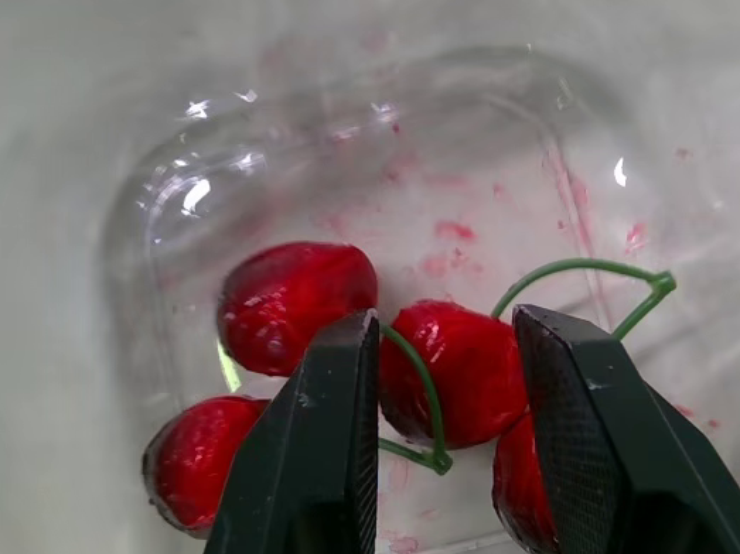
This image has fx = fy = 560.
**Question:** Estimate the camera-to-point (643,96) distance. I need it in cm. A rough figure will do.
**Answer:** About 13 centimetres.

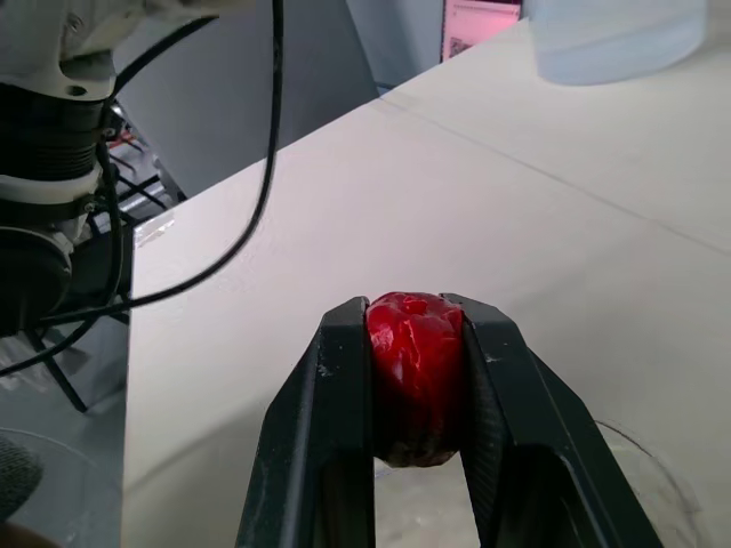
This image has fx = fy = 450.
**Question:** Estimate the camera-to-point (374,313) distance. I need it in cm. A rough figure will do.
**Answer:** About 8 centimetres.

